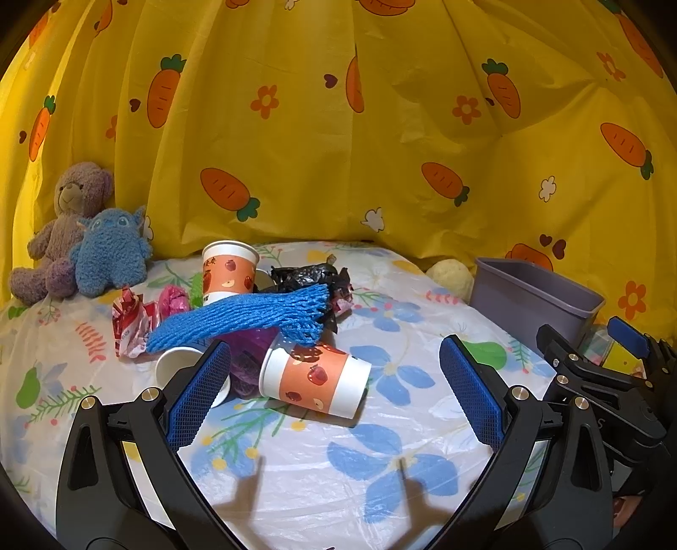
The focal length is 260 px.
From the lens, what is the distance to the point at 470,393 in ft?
0.25

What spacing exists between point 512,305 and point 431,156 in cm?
45.2

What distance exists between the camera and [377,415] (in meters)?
0.20

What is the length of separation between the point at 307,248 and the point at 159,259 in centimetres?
34.4

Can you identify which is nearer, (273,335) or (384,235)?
(273,335)

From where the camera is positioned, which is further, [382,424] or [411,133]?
[411,133]

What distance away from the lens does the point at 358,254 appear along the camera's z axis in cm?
54.6

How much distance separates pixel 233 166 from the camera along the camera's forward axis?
52.1 centimetres

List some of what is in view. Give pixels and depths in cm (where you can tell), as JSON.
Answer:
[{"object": "blue foam mesh sleeve", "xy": [250, 320]}, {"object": "crinkled red-and-white wrapper", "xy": [129, 323], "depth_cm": 21.7}, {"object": "fuzzy blue plush toy", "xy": [109, 248]}, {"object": "crumpled black plastic bag", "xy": [311, 274], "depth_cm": 31.0}, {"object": "brown plush bear", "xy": [63, 223]}]

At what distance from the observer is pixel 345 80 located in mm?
405

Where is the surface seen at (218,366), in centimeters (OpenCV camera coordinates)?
(-4.7, 4.0, 9.2)

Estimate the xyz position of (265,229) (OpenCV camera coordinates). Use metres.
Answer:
(-0.165, -0.095, 0.587)

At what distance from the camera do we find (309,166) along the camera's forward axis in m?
0.50

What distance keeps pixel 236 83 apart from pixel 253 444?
0.64 metres

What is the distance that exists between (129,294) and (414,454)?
32.9cm

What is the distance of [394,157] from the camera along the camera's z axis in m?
0.58

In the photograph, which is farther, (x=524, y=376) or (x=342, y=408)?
(x=524, y=376)

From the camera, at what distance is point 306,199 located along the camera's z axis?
1.777 ft
